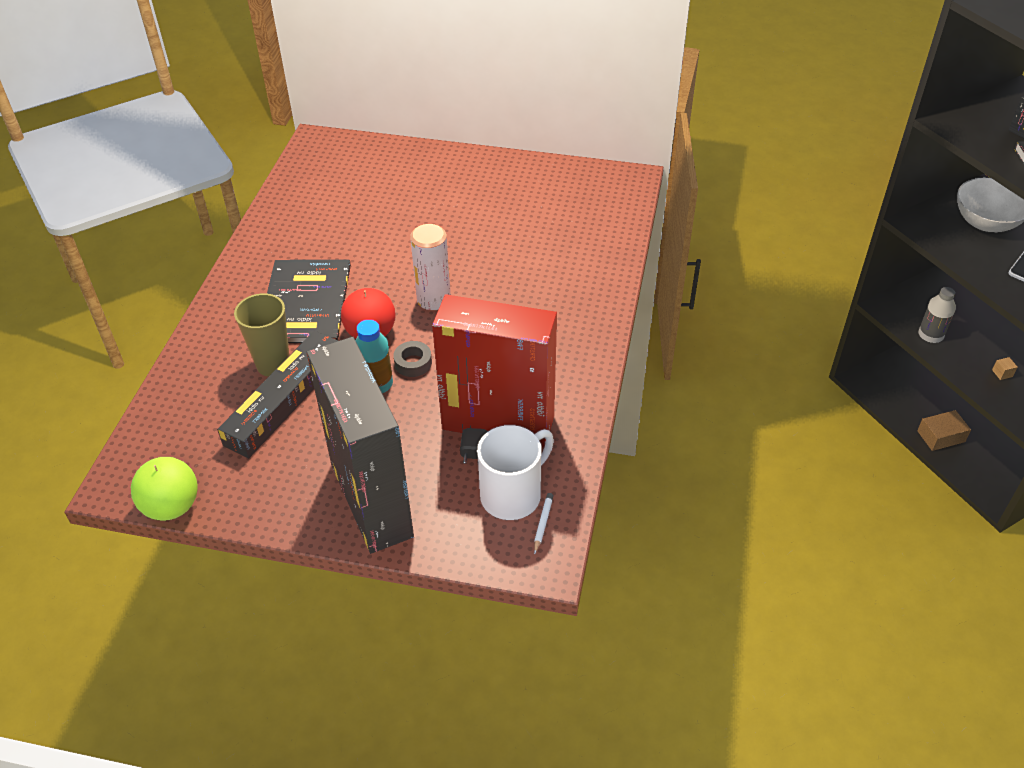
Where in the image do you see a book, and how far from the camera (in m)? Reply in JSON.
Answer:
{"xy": [311, 295], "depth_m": 1.648}

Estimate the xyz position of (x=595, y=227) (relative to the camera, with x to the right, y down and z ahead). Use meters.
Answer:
(0.139, -0.261, 1.770)

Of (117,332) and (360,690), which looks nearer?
(360,690)

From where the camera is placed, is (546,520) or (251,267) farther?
(251,267)

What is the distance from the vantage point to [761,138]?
3338 mm

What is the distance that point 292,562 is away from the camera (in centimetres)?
136.2

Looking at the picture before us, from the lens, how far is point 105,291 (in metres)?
2.892

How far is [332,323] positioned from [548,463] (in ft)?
1.357

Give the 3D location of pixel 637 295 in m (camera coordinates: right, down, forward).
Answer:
(0.196, -0.138, 1.658)

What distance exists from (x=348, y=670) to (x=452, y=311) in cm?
105.9

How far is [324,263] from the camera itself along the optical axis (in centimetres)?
169.8

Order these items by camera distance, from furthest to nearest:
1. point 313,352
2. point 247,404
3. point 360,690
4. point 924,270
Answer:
point 924,270 > point 360,690 > point 247,404 > point 313,352

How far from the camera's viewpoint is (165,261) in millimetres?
2973

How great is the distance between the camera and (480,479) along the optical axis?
1.354m

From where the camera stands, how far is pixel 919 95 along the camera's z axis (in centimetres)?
204.7

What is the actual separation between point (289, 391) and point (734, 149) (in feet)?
7.239

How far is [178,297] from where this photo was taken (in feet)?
9.425

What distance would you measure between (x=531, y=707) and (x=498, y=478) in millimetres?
917
